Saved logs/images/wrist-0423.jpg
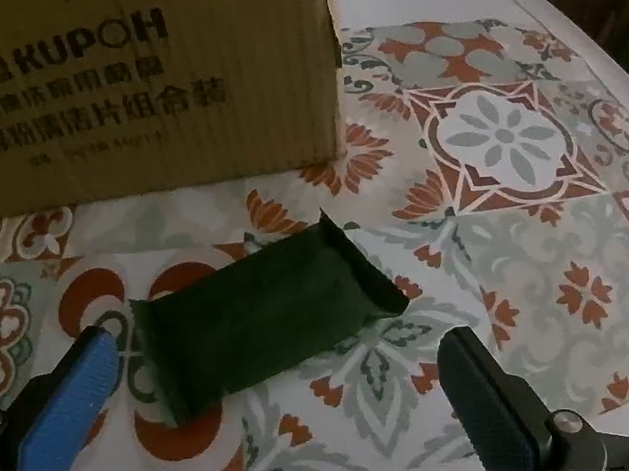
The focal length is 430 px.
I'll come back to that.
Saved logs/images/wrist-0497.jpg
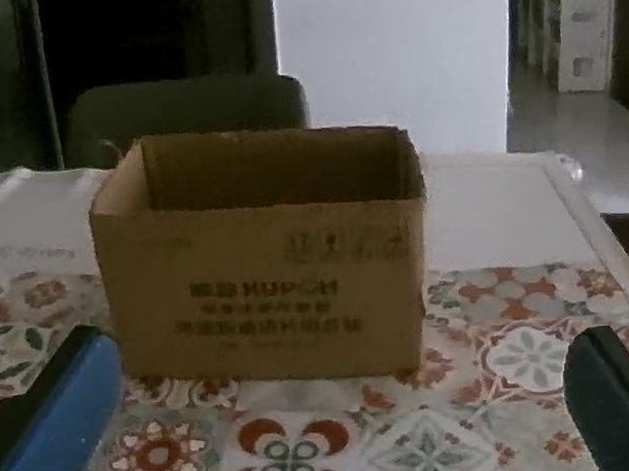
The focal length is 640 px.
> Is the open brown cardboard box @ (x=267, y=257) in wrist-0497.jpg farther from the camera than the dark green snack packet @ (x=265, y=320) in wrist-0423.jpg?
Yes.
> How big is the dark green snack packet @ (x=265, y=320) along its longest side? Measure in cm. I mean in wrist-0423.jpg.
8.7
